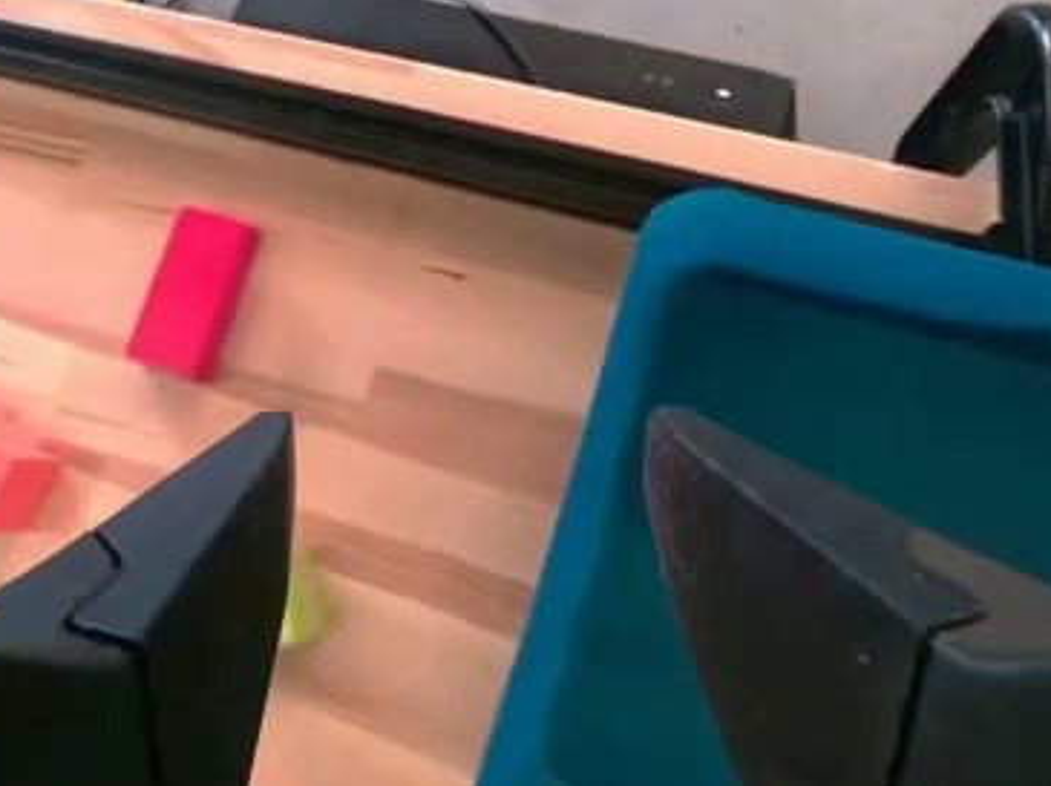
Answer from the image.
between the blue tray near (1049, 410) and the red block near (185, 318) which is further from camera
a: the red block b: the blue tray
a: the red block
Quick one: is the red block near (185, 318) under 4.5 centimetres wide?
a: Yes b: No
a: Yes
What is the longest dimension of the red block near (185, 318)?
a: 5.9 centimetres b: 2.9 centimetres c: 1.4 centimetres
a: 5.9 centimetres
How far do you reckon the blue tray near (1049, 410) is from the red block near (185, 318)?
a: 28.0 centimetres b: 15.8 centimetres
a: 28.0 centimetres
